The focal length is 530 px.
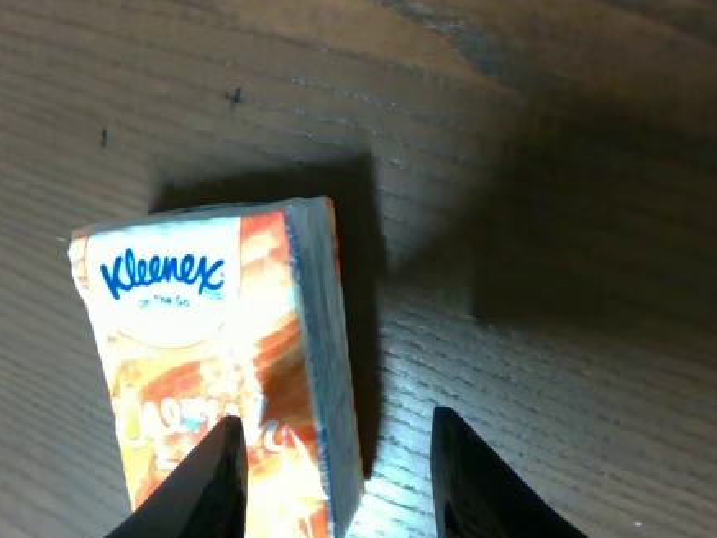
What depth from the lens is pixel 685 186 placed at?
10.3 cm

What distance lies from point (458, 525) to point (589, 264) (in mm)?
59

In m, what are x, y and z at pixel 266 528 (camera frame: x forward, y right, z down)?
(0.107, -0.019, 0.053)

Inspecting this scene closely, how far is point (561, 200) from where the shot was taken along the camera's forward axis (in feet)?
0.357

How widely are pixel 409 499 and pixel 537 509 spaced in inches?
2.83

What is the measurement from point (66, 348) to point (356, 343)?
8.4 cm

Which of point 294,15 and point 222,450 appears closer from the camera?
point 222,450

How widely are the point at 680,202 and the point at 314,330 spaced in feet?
0.241

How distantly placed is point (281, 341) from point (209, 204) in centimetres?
4.7

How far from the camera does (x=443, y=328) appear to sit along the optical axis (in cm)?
11.9

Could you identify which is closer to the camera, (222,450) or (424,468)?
(222,450)

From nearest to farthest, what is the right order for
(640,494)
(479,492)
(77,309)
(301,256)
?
1. (479,492)
2. (301,256)
3. (640,494)
4. (77,309)

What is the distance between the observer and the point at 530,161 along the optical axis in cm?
10.9

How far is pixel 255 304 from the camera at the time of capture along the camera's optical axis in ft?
0.313

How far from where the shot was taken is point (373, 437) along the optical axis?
0.420ft

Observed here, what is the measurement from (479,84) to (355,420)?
0.251 feet

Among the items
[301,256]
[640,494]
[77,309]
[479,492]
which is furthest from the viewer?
[77,309]

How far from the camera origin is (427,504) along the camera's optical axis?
0.419 feet

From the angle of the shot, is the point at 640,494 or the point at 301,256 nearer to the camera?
the point at 301,256

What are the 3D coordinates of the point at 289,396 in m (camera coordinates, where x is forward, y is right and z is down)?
(0.099, -0.013, 0.024)

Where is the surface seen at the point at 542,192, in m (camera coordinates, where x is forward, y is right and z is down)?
(0.109, 0.037, -0.015)

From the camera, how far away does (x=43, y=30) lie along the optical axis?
0.128 metres

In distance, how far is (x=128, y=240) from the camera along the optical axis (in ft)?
0.327
